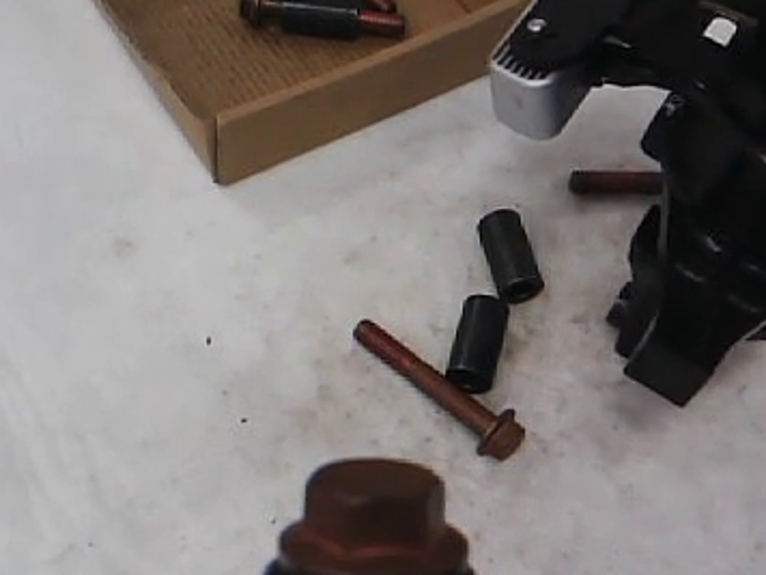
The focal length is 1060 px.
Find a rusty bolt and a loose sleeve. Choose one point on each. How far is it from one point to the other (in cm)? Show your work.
Rusty bolt: pixel (433, 388), depth ≈ 37.9 cm
Loose sleeve: pixel (513, 255), depth ≈ 40.3 cm
Offset across the image ≈ 5.9 cm
Depth offset = 40.3 - 37.9 = 2.4 cm
Distance = √(offset across the image² + depth offset²) = √(5.9² + 2.4²) = 6.4 cm
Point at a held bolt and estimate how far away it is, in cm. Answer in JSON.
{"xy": [373, 517], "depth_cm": 10.3}
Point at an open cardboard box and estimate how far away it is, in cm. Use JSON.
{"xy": [369, 85], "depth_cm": 42.9}
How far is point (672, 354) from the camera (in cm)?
32.5
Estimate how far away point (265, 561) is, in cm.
35.3
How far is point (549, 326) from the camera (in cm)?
40.6
